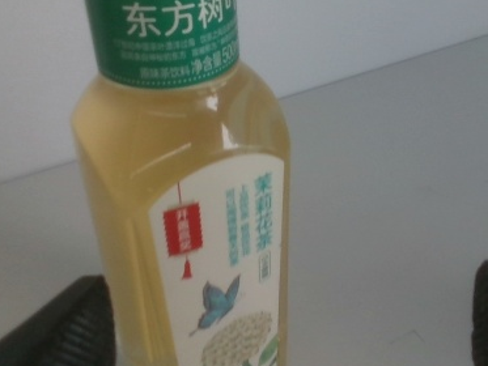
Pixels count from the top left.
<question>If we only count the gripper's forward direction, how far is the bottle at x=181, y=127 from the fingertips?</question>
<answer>0.05 m</answer>
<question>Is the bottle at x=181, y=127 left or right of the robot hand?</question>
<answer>left</answer>
